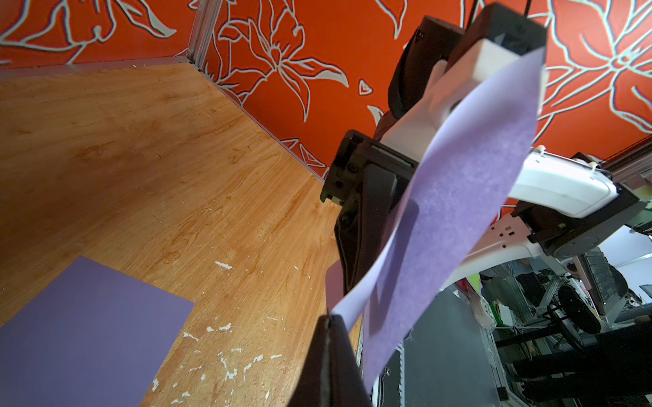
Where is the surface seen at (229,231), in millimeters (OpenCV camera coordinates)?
(-185, 60, 426)

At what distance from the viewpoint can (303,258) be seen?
1.621 ft

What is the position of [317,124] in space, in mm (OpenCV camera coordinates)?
(-34, -215, 717)

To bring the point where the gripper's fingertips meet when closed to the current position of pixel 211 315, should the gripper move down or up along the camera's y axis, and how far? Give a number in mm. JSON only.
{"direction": "down", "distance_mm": 111}

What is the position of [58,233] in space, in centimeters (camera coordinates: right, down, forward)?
(-33.7, 4.2, 28.3)

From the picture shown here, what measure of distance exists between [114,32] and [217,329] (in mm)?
582

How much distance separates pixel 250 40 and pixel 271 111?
185 mm

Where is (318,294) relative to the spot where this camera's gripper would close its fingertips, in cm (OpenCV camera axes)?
(-2.1, 13.4, 37.0)

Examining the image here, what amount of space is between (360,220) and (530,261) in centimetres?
40.8

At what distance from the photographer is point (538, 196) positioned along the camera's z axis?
283 mm

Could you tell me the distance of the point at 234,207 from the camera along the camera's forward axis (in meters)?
0.461

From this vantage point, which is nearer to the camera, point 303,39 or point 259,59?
point 303,39

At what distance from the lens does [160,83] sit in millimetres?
530

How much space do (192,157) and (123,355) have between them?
1.076ft

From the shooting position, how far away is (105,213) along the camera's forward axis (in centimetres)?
32.4

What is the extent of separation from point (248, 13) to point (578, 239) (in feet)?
2.726

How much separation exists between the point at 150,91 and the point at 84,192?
0.906 feet

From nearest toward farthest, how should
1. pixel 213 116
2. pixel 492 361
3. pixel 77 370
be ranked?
1. pixel 77 370
2. pixel 213 116
3. pixel 492 361

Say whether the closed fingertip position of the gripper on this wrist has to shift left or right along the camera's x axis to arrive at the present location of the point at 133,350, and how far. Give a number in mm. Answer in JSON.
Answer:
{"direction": "left", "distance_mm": 229}

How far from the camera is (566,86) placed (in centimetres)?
52.5

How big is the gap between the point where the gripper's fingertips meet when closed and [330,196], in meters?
0.116

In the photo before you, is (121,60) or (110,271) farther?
(121,60)

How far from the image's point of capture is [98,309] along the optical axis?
10.54 inches

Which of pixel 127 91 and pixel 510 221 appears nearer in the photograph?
pixel 510 221

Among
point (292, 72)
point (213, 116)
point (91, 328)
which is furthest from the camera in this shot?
point (292, 72)

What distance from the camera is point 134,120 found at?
435 millimetres

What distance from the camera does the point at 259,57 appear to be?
66.6cm
